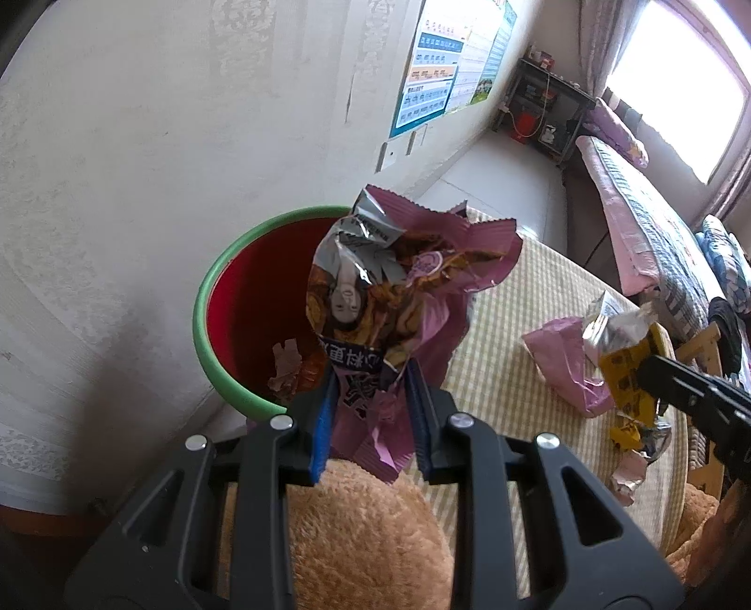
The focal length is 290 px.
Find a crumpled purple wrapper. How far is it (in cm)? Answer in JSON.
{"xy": [399, 291], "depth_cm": 10.0}
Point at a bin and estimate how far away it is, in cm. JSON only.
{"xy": [221, 291], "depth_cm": 26.0}
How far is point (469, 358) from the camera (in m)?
0.27
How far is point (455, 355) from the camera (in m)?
0.27
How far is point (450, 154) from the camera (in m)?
1.26
